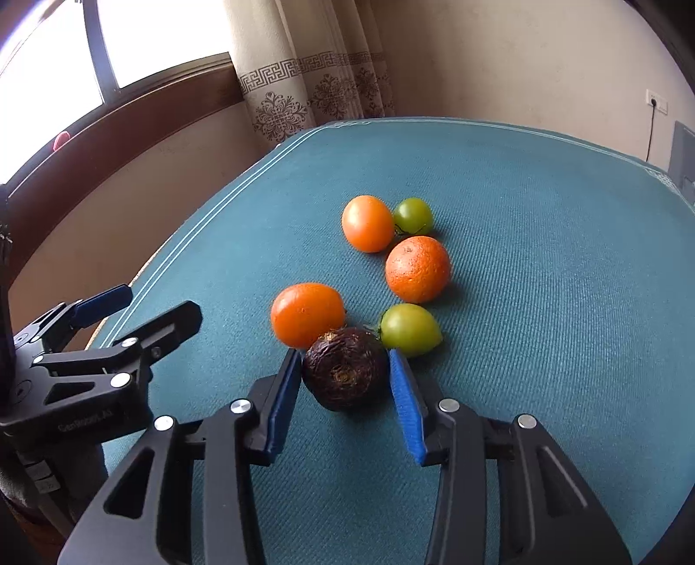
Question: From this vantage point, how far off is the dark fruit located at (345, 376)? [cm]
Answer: 11.4 centimetres.

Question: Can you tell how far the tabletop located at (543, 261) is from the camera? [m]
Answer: 0.154 metres.

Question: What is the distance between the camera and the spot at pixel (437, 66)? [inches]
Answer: 35.8 inches.

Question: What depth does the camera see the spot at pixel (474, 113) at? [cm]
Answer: 101.8 centimetres.

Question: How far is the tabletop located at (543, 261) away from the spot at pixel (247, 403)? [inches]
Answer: 7.9 inches.

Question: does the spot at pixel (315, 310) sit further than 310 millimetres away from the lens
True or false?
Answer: False.

